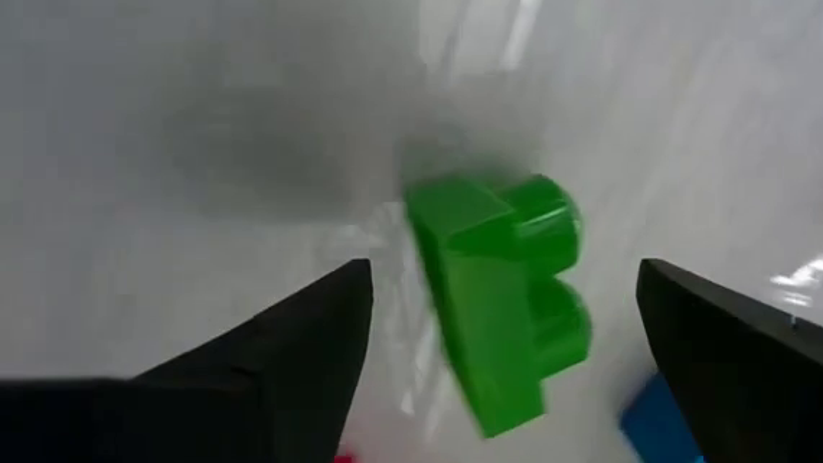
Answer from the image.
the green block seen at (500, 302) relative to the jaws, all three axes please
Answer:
Go 0.1 cm to the left, 0.6 cm down and 0.3 cm forward.
